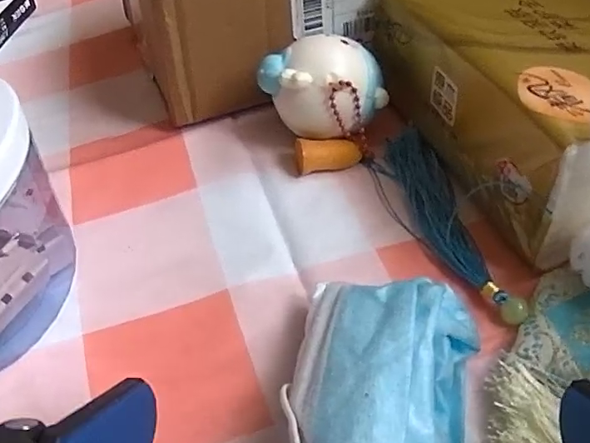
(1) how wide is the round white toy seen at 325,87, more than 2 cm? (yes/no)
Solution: yes
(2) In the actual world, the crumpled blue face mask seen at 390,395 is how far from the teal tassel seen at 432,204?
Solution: 11.0 cm
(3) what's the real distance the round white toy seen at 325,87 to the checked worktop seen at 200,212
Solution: 7.0 cm
